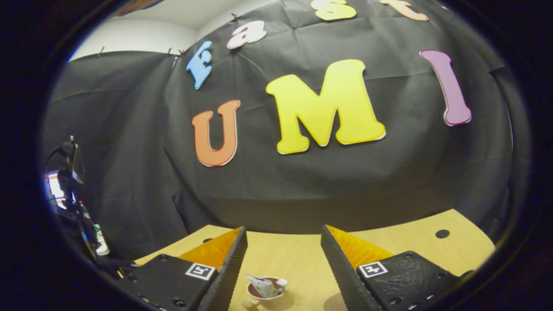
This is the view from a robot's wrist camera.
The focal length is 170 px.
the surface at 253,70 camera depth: 68.4 cm
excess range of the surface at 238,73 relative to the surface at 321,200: 18.1 cm
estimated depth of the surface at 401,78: 40.5 cm
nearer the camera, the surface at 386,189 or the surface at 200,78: the surface at 386,189
